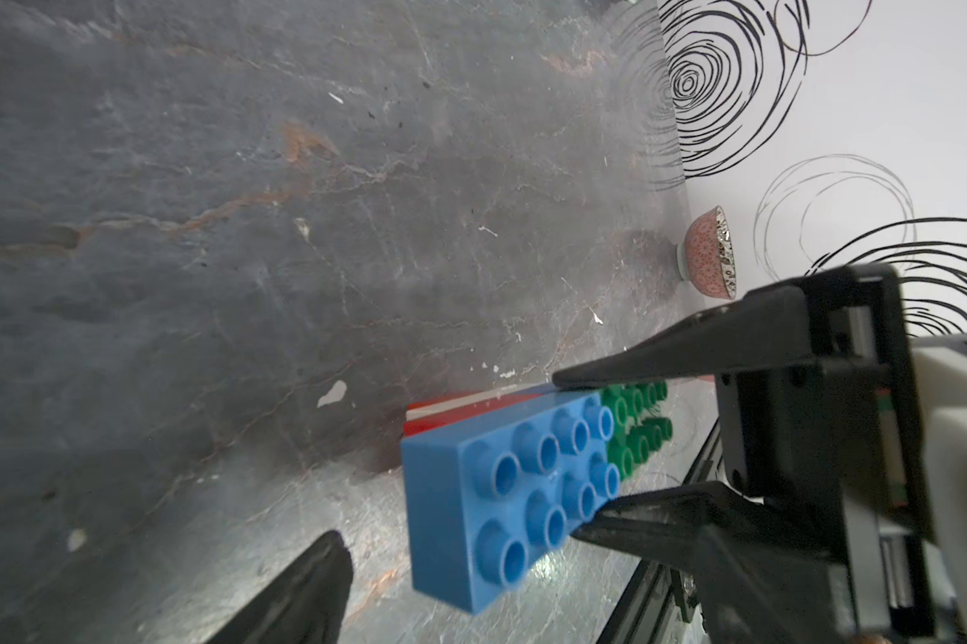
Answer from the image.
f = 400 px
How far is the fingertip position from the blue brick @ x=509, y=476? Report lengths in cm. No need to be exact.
2 cm in a straight line.
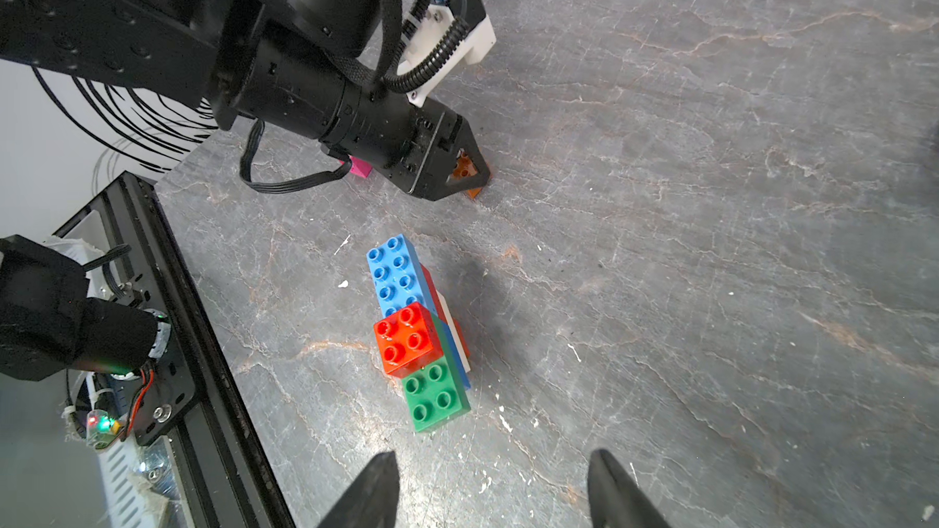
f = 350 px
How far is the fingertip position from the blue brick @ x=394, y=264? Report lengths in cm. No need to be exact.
18 cm in a straight line.
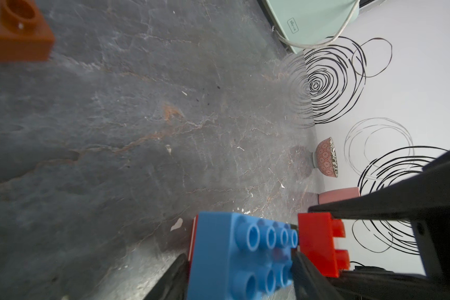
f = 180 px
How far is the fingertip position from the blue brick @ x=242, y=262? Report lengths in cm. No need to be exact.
3 cm in a straight line.
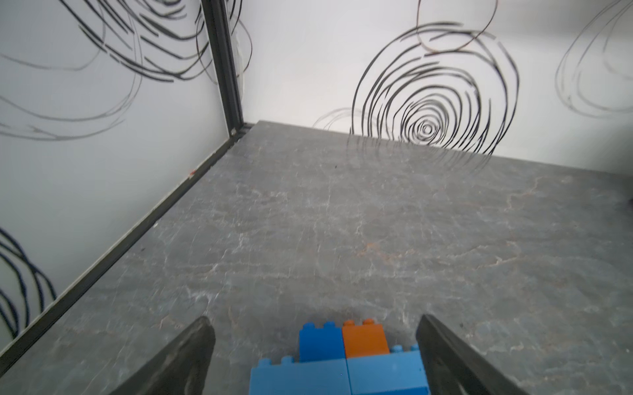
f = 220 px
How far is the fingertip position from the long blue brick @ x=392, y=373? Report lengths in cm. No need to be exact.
9 cm in a straight line.
